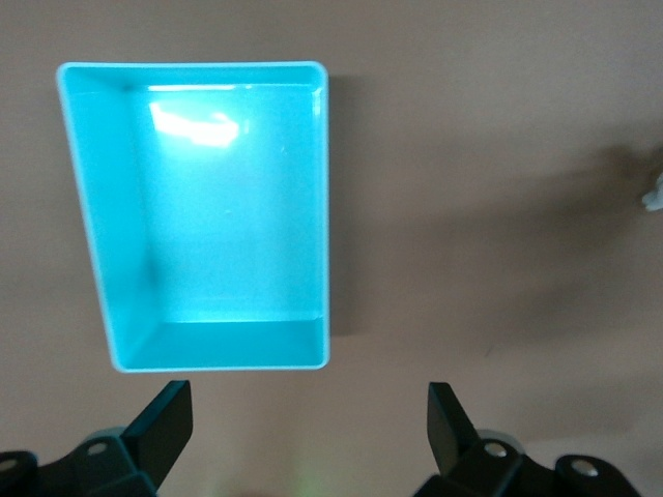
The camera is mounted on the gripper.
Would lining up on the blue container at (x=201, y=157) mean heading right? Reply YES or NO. NO
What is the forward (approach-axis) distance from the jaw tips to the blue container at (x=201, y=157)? 32.8 cm
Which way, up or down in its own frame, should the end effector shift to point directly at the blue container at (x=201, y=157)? up
